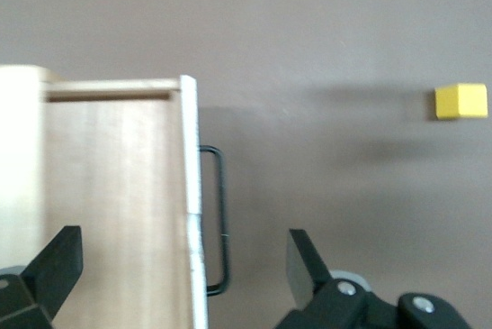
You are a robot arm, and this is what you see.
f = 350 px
### Which direction along each gripper axis, and how far, to get the fingertips on the handle?
A) 25 mm to the right / 228 mm up / 340 mm forward
B) 25 mm to the left / 228 mm down / 340 mm forward
C) 25 mm to the right / 228 mm down / 340 mm forward
D) 25 mm to the left / 228 mm up / 340 mm forward
C

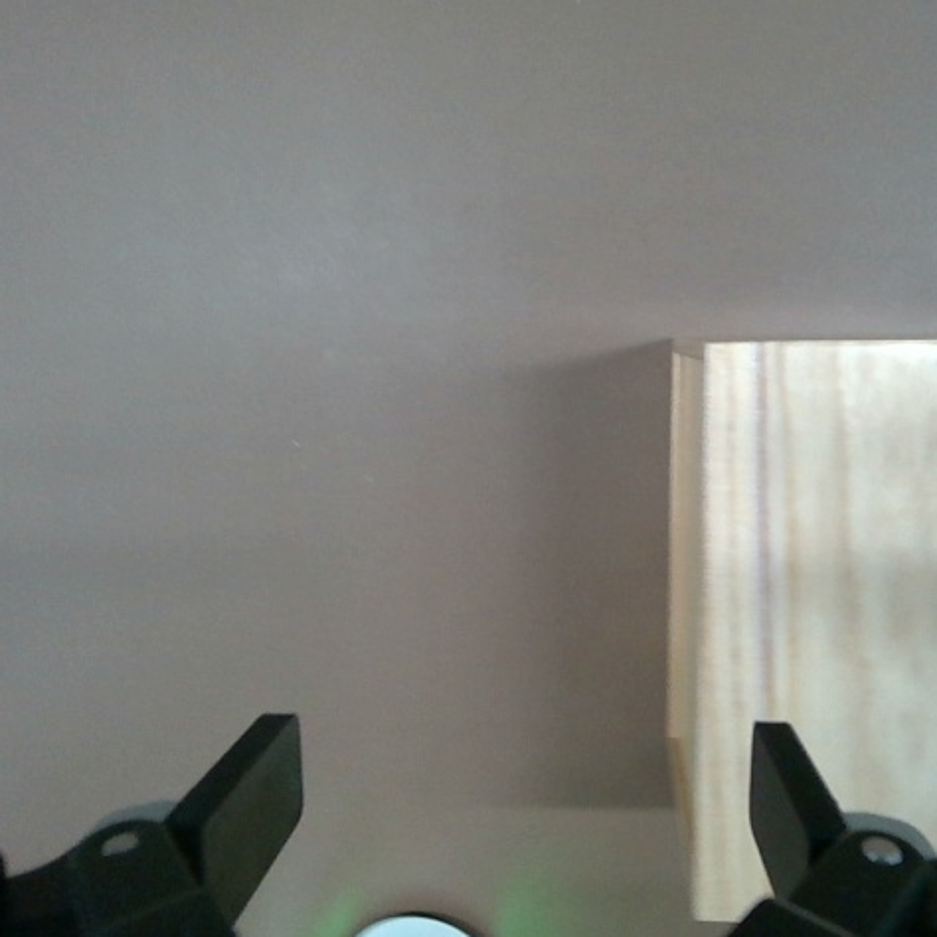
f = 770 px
### Which direction along each gripper axis, and how far, to get the fingertips on the block?
A) 200 mm to the left / 8 mm up / 244 mm forward
B) 200 mm to the right / 8 mm up / 244 mm forward
B

